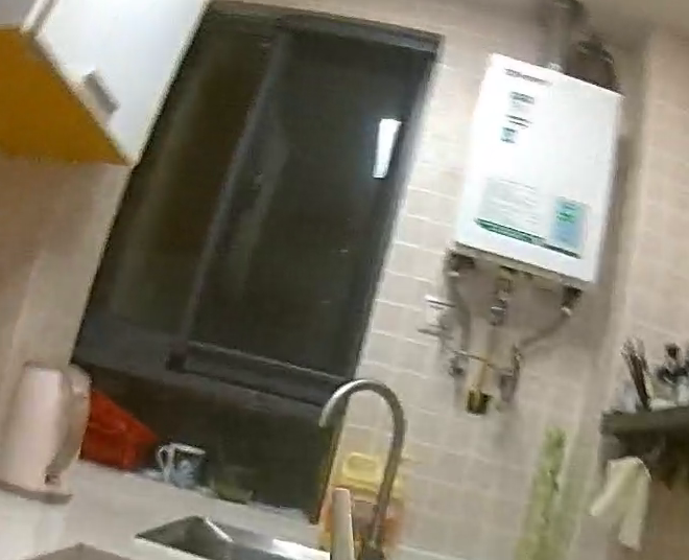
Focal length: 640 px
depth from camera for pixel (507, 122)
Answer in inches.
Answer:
58.2 in
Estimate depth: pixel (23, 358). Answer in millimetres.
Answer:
1284 mm
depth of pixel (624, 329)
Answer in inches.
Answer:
52.0 in
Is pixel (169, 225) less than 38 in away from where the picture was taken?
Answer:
no
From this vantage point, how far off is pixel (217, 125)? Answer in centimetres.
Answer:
173.1 cm
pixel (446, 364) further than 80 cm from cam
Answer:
yes
